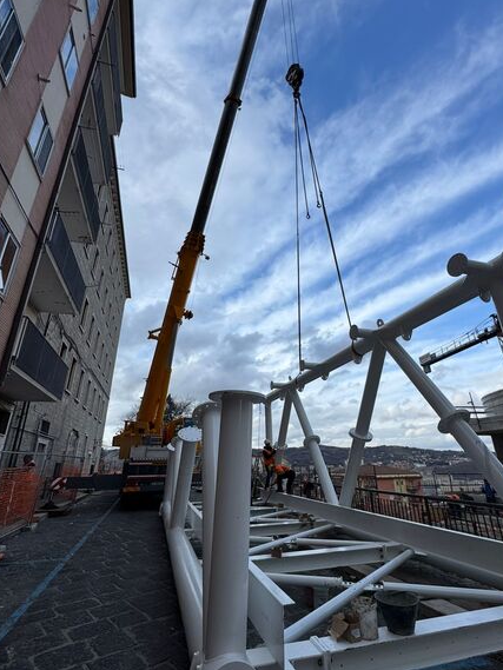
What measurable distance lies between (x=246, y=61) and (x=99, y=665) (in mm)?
15861

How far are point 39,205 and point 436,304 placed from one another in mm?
10470

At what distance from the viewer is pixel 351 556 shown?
409 cm

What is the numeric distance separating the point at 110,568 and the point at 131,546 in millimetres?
1465

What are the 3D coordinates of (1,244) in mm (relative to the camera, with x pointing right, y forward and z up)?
(-5753, 8490, 2094)

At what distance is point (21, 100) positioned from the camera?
8499 millimetres

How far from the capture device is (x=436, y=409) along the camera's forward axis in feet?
13.3

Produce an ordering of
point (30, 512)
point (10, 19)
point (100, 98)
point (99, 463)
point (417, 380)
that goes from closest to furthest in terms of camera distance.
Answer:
point (417, 380) < point (10, 19) < point (30, 512) < point (100, 98) < point (99, 463)

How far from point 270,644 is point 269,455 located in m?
7.27

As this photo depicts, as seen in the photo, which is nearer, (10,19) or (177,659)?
(177,659)

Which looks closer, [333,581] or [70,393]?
[333,581]

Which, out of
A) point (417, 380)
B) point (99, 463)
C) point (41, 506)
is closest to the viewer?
point (417, 380)

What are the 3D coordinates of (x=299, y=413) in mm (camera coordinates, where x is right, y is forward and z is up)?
(1033, 7691, -1676)

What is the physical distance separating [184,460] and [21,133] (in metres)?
8.69

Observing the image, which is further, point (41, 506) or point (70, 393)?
point (70, 393)

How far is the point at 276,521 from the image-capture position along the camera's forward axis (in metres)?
5.99

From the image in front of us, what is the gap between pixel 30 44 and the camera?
8.63 metres

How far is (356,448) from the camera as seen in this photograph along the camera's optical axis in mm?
5598

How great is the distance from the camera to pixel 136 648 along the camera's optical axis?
11.1ft

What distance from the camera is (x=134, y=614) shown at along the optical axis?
4.12 metres

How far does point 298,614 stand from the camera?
169 inches

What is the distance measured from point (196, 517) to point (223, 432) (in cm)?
437

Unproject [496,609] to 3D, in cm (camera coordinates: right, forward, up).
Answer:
(172, 252, -193)
